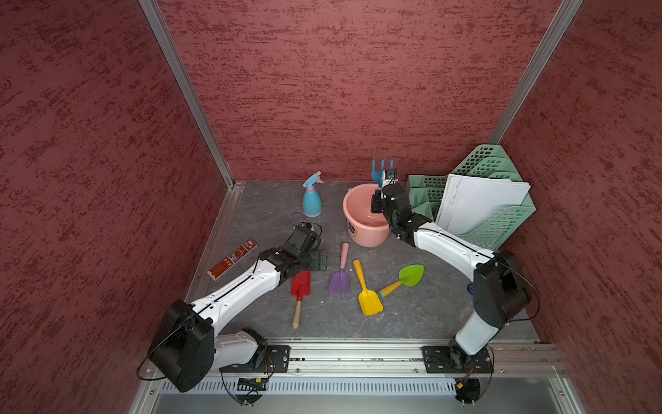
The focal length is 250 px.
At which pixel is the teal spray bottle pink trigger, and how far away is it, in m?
(312, 203), 1.068 m
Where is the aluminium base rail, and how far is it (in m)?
(289, 376), 0.733 m
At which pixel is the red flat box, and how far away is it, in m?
(216, 272), 0.919 m
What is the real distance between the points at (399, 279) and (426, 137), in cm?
60.6
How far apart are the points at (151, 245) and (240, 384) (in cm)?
48.9
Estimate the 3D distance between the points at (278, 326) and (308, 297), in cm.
13.1
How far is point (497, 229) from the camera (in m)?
0.90
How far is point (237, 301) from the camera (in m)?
0.48
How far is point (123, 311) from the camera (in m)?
0.65
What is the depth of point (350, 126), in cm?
102.7
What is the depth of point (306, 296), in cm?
88.5
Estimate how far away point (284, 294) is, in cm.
88.5
